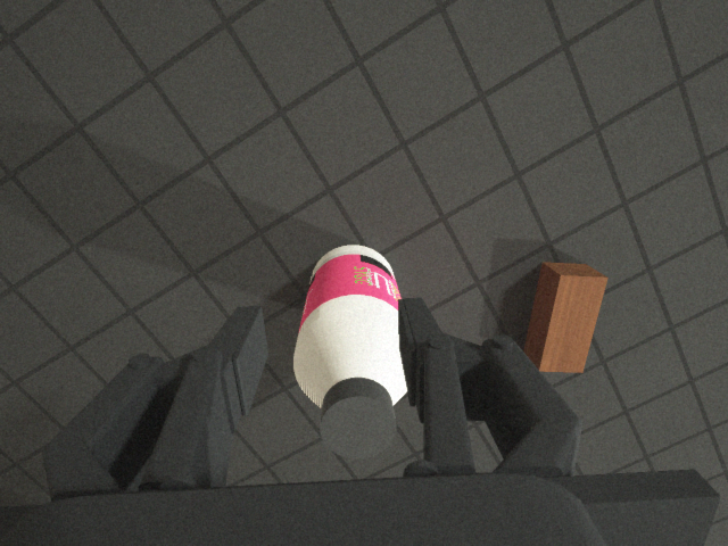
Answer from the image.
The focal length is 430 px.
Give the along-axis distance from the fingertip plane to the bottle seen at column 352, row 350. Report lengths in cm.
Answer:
4.2cm
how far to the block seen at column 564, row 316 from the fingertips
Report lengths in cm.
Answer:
22.1cm
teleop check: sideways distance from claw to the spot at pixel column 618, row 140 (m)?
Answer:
0.185m right
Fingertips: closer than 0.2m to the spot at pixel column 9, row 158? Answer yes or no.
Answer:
no
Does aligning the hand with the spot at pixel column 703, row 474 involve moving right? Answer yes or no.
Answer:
yes
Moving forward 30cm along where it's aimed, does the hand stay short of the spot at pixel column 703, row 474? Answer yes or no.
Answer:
no
